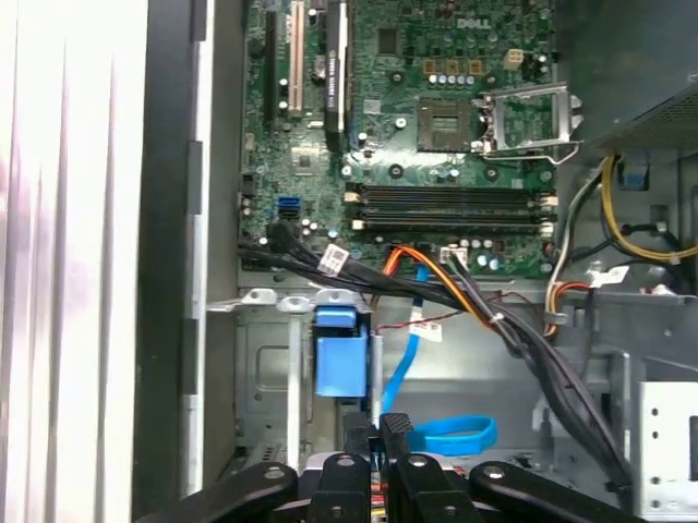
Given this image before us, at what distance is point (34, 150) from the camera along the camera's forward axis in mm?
356

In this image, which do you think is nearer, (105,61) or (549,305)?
(549,305)

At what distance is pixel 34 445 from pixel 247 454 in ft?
0.572

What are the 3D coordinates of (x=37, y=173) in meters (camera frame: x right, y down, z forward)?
(-0.256, -0.077, 0.355)

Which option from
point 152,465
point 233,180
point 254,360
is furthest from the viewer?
point 254,360

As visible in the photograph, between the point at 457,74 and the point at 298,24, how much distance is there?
131mm

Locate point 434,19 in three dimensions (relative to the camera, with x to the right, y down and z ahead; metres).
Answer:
(0.070, -0.198, 0.343)

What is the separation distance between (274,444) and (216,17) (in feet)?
0.938

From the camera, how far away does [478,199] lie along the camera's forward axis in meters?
0.330

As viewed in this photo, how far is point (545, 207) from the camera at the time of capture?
32.6 centimetres

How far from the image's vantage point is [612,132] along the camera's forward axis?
0.918 ft

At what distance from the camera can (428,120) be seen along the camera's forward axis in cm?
33.8

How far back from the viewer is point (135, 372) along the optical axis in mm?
175

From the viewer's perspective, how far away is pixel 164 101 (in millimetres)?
179

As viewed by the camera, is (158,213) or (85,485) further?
(85,485)

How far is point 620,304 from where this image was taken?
256 mm

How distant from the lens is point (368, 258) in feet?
1.096

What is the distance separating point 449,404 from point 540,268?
0.427 ft

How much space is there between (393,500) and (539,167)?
0.982 ft

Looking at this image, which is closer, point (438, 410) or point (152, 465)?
point (152, 465)

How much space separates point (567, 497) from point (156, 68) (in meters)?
0.205

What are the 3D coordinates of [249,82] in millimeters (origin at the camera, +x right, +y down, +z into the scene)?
(-77, -145, 340)

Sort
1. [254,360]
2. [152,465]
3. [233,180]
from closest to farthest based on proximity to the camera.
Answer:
[152,465], [233,180], [254,360]
